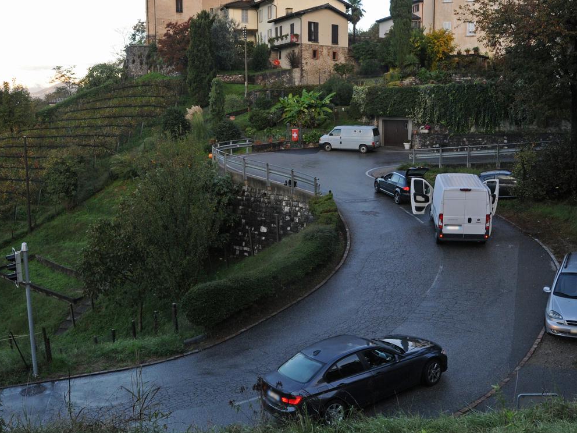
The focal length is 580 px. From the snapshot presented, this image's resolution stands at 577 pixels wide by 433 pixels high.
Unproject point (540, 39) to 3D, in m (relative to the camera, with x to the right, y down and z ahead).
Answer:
(9.74, -6.84, 21.93)

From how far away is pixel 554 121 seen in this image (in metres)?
37.2

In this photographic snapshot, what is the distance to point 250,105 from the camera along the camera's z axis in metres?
54.8

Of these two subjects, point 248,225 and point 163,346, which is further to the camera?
point 248,225

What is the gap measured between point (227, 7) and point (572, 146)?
55.9 m

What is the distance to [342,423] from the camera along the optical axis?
8.25 m

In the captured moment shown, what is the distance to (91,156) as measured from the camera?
4912 cm

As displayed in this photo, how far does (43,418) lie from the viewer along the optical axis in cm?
1132

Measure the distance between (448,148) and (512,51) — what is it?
785 cm

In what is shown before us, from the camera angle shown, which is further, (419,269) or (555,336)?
(419,269)

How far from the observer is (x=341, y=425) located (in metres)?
8.19

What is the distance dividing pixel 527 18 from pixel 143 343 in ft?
58.9

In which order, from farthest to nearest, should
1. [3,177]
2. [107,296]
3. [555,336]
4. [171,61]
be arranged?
[171,61], [3,177], [107,296], [555,336]

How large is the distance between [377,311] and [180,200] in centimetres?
899

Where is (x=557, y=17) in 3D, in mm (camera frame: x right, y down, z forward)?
(10249, -7598, 21525)

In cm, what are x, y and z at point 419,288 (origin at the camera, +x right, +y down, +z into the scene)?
(388, 214, 1701)

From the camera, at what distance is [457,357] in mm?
12537

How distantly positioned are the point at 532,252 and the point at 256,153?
79.9ft

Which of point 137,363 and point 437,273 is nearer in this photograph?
point 137,363

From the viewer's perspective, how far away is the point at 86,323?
25252mm

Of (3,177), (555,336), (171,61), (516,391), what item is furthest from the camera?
(171,61)

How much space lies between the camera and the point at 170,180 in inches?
844

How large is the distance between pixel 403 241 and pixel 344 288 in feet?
14.9
